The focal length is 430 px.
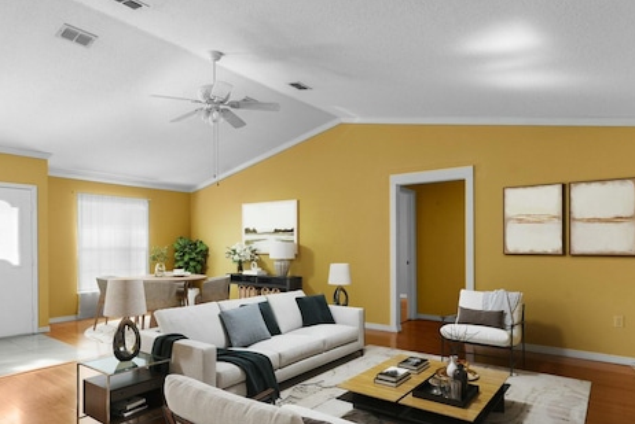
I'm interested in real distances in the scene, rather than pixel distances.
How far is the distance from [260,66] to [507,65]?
2.35 m

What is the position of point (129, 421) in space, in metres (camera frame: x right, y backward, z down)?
(-1.49, -3.17, 1.67)

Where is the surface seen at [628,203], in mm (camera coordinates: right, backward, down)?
(3364, -5151, -67)

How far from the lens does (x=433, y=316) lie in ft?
25.9

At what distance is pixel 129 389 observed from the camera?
299cm

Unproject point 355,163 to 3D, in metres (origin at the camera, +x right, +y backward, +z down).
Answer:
(0.58, -7.17, -0.76)

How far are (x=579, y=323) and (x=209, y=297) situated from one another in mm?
5002

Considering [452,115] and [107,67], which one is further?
[452,115]

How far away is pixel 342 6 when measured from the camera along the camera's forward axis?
3.07 m

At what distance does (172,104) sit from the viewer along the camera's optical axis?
5.72 m

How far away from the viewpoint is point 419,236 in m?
8.17

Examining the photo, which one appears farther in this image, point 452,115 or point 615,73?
point 452,115

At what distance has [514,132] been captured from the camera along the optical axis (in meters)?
5.90

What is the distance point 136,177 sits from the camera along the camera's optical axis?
8313 millimetres

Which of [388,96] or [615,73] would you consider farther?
[388,96]

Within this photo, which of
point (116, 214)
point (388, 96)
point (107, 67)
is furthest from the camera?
point (116, 214)

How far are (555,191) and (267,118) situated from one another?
4.02 meters

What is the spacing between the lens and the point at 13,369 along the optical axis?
4.28m

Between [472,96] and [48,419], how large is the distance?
5.14 metres

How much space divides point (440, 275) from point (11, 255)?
6.94 meters

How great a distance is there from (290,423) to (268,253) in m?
6.61

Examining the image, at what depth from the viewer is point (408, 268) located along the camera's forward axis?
7.91 m

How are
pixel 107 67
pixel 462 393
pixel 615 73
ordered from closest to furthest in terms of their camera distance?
pixel 462 393 < pixel 615 73 < pixel 107 67
